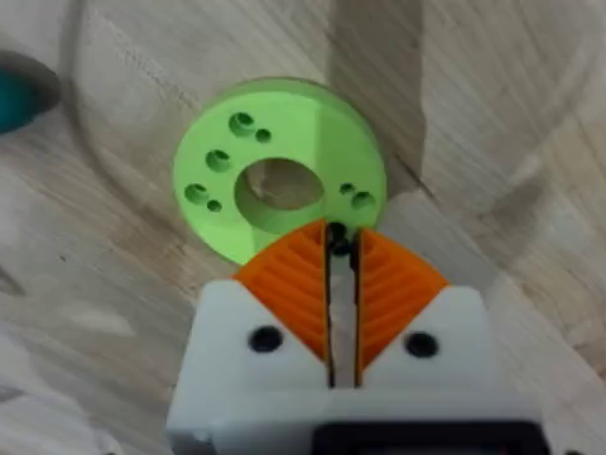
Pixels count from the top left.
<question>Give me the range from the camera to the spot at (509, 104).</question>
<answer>18.1 cm.</answer>
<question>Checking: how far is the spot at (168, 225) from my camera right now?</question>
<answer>23.0 cm.</answer>
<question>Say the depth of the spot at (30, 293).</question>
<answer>26.5 cm.</answer>
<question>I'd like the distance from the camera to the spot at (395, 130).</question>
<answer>19.1 cm.</answer>
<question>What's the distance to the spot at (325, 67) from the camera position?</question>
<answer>17.9 cm.</answer>
